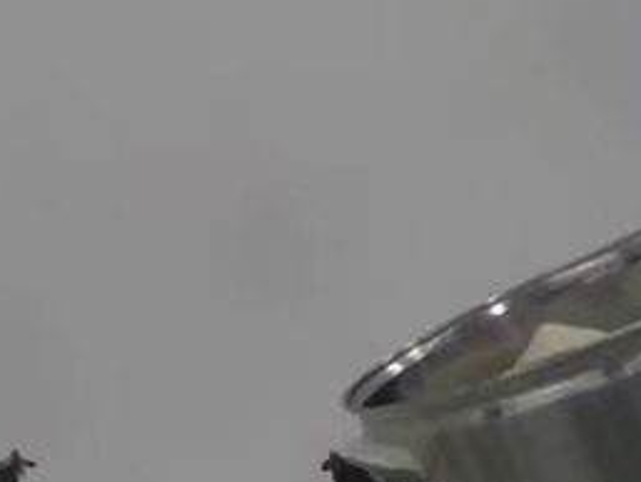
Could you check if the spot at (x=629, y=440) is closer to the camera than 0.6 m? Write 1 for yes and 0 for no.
1

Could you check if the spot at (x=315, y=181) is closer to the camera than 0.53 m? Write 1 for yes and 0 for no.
0

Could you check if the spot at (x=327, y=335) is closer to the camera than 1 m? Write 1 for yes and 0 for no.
1

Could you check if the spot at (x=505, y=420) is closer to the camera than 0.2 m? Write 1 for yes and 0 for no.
0

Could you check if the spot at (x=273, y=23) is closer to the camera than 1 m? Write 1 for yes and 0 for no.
1

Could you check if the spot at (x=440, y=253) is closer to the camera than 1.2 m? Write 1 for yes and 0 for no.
1

